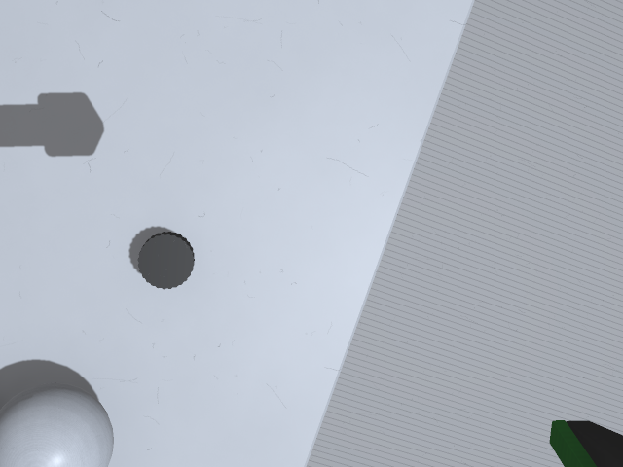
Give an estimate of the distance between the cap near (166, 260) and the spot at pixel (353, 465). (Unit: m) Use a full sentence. As the crow flies, the cap near (166, 260) to the spot at pixel (353, 465) is 1.170 m.
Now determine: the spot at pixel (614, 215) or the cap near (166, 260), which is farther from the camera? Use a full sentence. Between the spot at pixel (614, 215) and the cap near (166, 260), the one lying at greater depth is the spot at pixel (614, 215).
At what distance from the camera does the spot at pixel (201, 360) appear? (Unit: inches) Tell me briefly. The spot at pixel (201, 360) sits 16.4 in from the camera.
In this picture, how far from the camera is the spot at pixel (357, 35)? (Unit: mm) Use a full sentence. In camera coordinates, the spot at pixel (357, 35) has a depth of 412 mm.
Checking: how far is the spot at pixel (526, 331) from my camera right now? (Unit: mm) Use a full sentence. Relative to the camera, the spot at pixel (526, 331) sits at a depth of 1477 mm.
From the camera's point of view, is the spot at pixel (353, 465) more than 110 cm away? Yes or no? Yes
